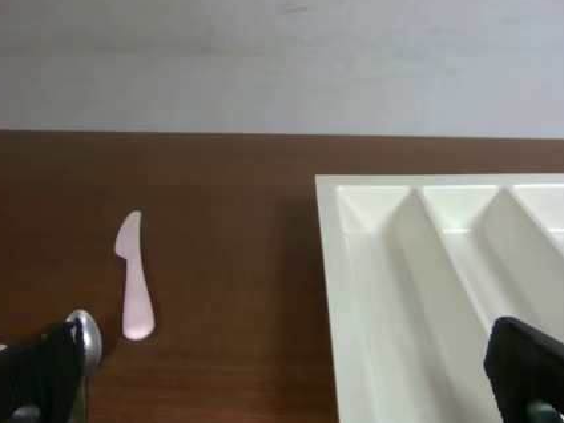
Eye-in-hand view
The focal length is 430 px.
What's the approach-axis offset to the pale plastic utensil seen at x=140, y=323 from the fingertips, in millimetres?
Approx. 163 mm.
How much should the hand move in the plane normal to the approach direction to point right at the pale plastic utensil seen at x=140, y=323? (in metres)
Shift 0.10 m to the left and 0.15 m down.
